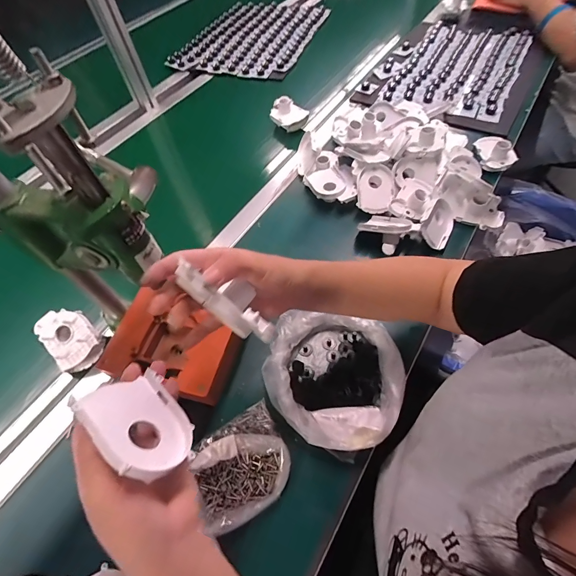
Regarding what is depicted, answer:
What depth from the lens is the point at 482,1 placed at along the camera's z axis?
0.901 metres

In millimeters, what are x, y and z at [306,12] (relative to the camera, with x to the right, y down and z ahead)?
(60, -869, 1071)

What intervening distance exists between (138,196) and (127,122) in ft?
2.184

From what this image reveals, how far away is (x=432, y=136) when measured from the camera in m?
0.606

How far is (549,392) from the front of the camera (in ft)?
0.773

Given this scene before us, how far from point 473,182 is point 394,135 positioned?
0.195 m

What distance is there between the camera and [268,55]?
0.935 m

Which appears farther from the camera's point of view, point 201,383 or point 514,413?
point 201,383

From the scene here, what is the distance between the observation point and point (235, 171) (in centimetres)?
105.1

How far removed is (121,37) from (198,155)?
0.315 meters

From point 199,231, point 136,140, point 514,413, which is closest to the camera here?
point 514,413

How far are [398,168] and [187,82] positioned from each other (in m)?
0.659

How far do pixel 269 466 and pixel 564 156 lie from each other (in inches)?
45.19

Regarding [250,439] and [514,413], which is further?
[250,439]

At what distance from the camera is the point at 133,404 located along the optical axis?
0.254m

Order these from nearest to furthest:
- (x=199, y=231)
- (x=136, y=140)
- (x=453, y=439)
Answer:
(x=453, y=439)
(x=136, y=140)
(x=199, y=231)

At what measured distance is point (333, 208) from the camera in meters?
0.614

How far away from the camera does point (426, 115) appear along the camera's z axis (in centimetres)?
66.5

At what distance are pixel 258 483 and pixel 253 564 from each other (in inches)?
2.90

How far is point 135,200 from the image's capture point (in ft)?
1.111

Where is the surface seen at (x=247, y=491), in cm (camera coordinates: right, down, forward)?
(-4.6, 23.4, 37.8)

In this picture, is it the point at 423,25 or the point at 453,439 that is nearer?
the point at 453,439

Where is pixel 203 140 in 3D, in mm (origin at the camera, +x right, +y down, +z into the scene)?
(-243, -424, 974)
